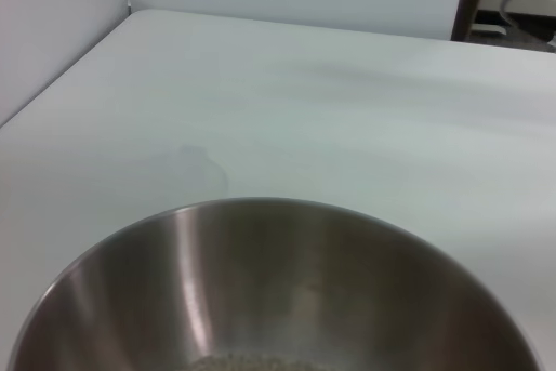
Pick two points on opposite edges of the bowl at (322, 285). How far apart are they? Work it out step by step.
Actual size: about 21.1 cm
Edges: (25, 324), (514, 324)
Size in pixels = 514 - 25 = 489 px
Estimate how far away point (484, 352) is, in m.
0.303
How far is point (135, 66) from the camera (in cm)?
70.3
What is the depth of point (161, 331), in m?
0.366
